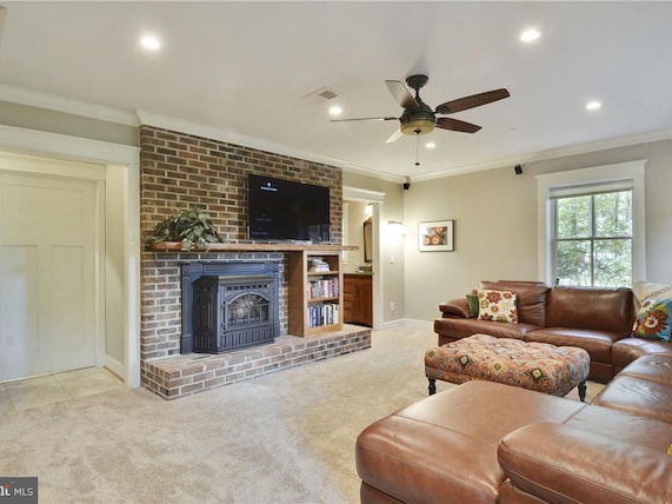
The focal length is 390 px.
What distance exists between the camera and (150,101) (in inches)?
129

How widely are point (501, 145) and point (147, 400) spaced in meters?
4.56

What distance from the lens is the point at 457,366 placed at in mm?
2808

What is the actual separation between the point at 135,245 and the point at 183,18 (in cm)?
212

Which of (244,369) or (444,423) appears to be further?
(244,369)

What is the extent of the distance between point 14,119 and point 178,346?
227 cm

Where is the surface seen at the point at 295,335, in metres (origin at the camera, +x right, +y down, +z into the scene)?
(-0.47, 0.97, 4.57)

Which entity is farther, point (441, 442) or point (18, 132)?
point (18, 132)

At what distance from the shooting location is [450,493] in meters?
1.28

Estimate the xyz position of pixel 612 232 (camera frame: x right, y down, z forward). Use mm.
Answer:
(3234, -227, 4623)

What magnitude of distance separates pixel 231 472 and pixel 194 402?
1195 mm

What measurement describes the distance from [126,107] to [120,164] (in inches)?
19.4

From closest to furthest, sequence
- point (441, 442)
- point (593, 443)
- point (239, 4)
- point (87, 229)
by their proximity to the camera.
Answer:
point (593, 443) → point (441, 442) → point (239, 4) → point (87, 229)

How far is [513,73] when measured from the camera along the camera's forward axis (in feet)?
9.27

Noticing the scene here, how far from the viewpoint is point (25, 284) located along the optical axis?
3.87 m

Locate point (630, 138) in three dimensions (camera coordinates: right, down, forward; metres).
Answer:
(3.26, -1.26, 4.38)

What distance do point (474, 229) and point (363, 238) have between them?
2.06 m

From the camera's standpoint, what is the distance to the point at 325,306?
4.79 m

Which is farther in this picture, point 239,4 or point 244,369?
point 244,369

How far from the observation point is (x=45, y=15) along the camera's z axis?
209 cm

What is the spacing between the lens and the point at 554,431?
3.76 ft

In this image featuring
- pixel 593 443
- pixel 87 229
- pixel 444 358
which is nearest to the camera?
pixel 593 443

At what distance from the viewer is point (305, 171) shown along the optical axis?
4985 mm
